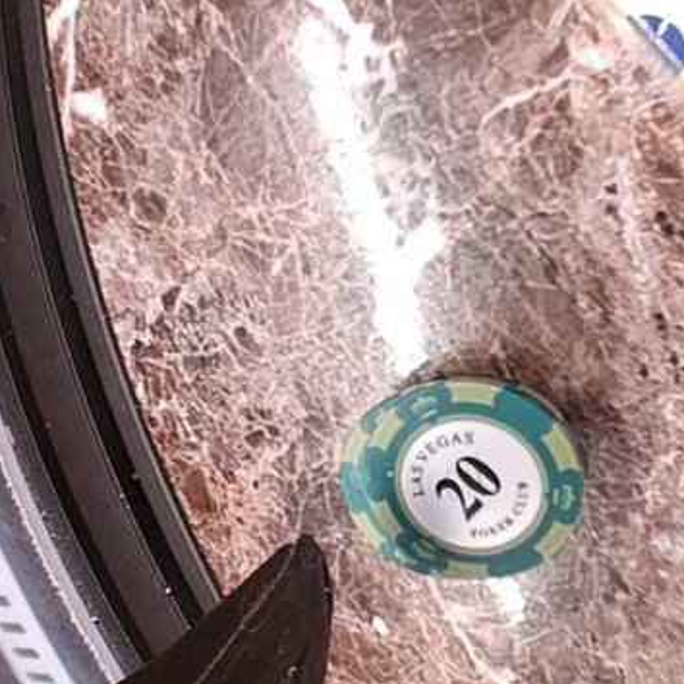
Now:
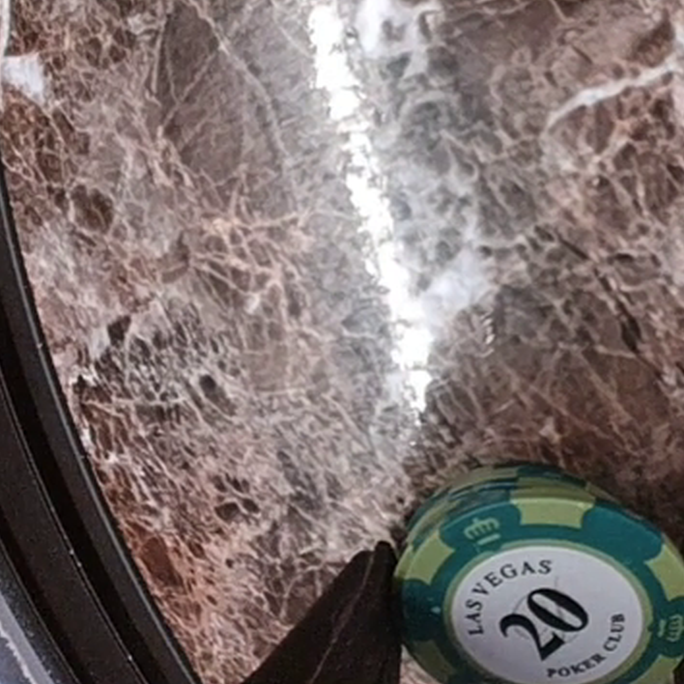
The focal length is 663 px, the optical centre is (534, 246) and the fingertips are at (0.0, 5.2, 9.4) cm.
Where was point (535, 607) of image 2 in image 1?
[461, 472]
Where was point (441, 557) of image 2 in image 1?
[394, 429]
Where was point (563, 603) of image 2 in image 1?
[482, 470]
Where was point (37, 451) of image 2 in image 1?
[96, 407]
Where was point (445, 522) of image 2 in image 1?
[399, 402]
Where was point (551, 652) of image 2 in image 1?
[473, 514]
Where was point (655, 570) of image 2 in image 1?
[549, 445]
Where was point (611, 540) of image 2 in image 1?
[515, 417]
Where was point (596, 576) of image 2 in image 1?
[506, 448]
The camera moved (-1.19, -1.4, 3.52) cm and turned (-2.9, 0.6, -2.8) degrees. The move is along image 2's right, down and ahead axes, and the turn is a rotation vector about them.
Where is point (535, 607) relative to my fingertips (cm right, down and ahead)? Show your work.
In image 1: (461, 472)
Lens distortion: too large to triangulate
Depth by eye ~ 7.8 cm
Right of the camera ~ 0.0 cm
Down from the camera ~ 4.7 cm
From the fingertips = (right, down, depth) - fingertips = (0.0, 4.7, 7.8) - (0.0, 5.2, 9.4) = (0.0, -0.5, -1.6) cm
Between the fingers? maybe
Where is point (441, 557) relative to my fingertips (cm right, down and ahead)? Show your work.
In image 1: (394, 429)
Lens distortion: too large to triangulate
Depth by eye ~ 7.8 cm
Right of the camera ~ -1.2 cm
Down from the camera ~ 4.0 cm
From the fingertips = (right, down, depth) - fingertips = (-1.2, 4.0, 7.8) - (0.0, 5.2, 9.4) = (-1.2, -1.2, -1.6) cm
Between the fingers? no
